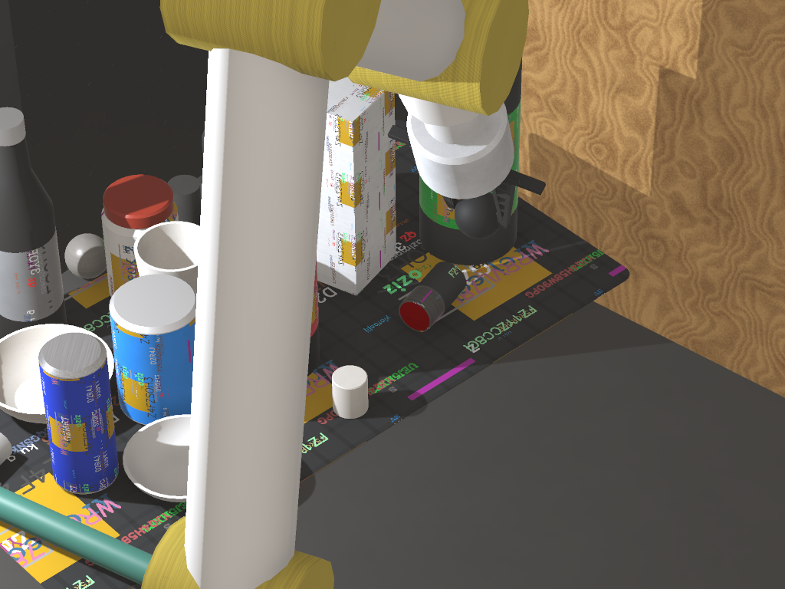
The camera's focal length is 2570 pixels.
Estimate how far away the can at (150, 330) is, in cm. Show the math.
Real span ≈ 12.5 cm
Endpoints: (146, 424), (154, 275)
Apparent span = √((154 - 146)² + (424 - 275)²) = 149 px
Distance from the camera = focal length · real span / apparent span = 2570 · 12.5 / 149 = 215.6 cm
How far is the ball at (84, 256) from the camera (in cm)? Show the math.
Real span ≈ 3.8 cm
Endpoints: (82, 234), (87, 278)
Apparent span = √((87 - 82)² + (278 - 234)²) = 44 px
Distance from the camera = focal length · real span / apparent span = 2570 · 3.8 / 44 = 222.0 cm
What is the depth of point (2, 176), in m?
2.088
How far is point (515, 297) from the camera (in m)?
2.251
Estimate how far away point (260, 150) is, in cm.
155.1
